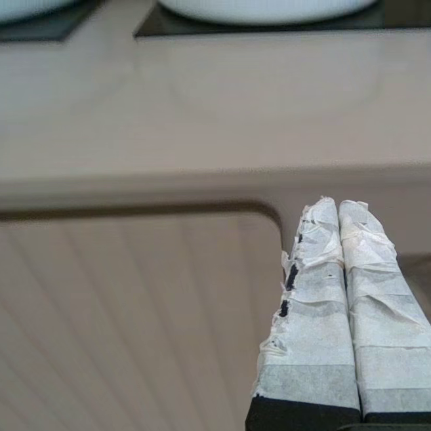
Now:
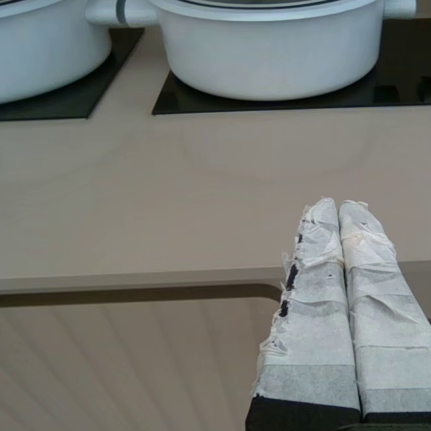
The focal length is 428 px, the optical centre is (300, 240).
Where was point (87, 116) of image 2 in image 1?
[62, 39]
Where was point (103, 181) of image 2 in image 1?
[74, 93]
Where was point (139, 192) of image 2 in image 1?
[114, 103]
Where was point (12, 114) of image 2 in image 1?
out of view
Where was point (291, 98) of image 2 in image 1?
[291, 21]
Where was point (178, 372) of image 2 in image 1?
[160, 316]
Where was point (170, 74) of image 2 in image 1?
[158, 5]
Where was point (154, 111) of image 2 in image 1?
[137, 33]
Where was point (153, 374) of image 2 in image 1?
[131, 318]
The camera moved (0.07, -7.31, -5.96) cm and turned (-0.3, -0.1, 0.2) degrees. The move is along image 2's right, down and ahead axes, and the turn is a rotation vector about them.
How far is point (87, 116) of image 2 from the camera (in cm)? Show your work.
In image 1: (62, 39)
Lens distortion: small
Corrected for the turn = (62, 39) rotated by (0.3, 0.1, -0.2) degrees = (62, 37)
Parallax in y = 37 − 116 = -79 px
Pixels from centre = 37 − 240 = -203 px
Depth = (focal length × move down − pixels from centre × move ahead) / parallax = (428 × (-7.31) − (-203) × (-5.96)) / (-79) = (-3128.68 − 1209.88) / (-79) = -4338.56 / (-79) = 54.9 cm
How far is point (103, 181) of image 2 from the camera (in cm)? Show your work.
In image 1: (74, 93)
Lens distortion: small
Corrected for the turn = (74, 93) rotated by (0.3, 0.1, -0.2) degrees = (74, 91)
Parallax in y = 91 − 181 = -90 px
Pixels from centre = 91 − 240 = -149 px
Depth = (focal length × move down − pixels from centre × move ahead) / parallax = (428 × (-7.31) − (-149) × (-5.96)) / (-90) = (-3128.68 − 888.04) / (-90) = -4016.72 / (-90) = 44.6 cm
